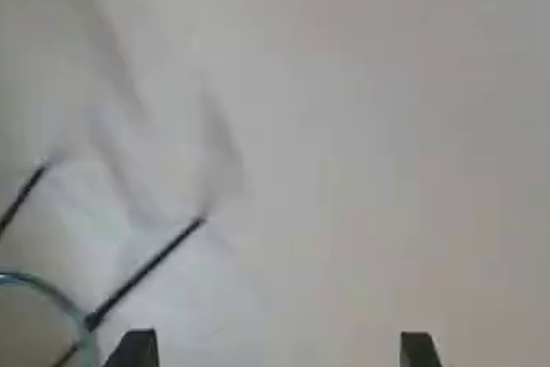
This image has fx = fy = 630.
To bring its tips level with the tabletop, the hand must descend 0.243 m.
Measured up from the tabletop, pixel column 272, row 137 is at 0.000 m.
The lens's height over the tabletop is 0.375 m.
